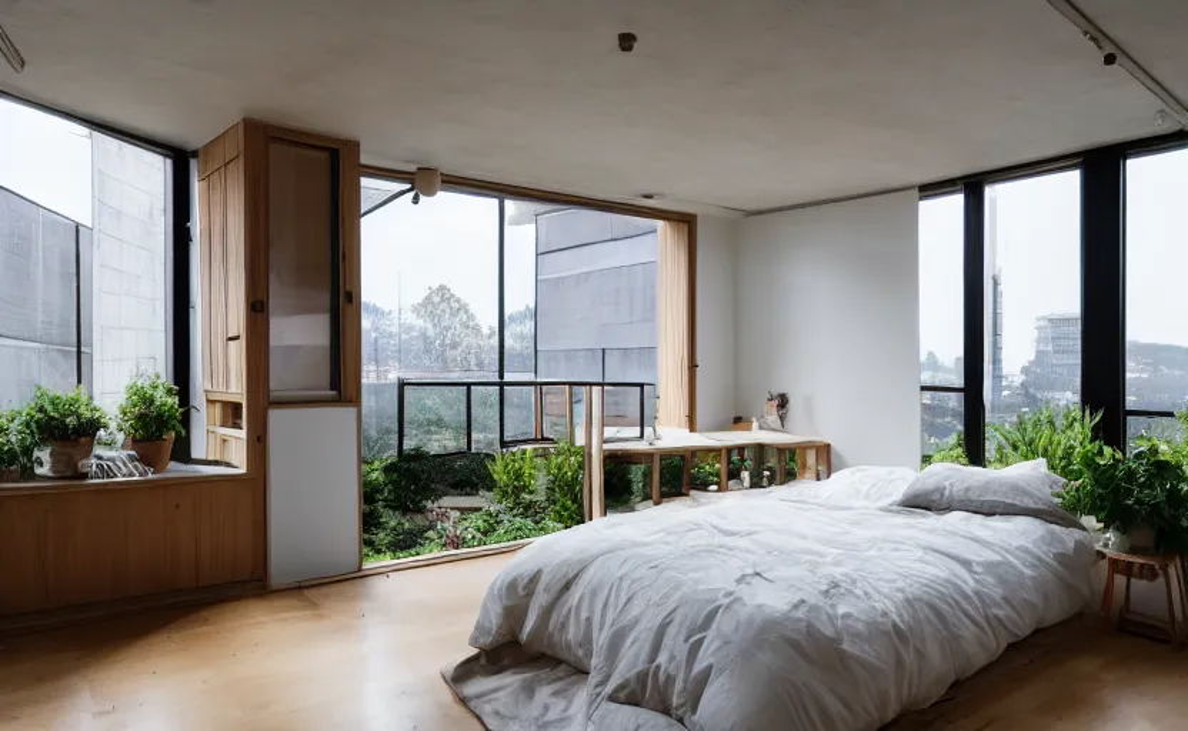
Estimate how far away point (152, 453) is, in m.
3.904
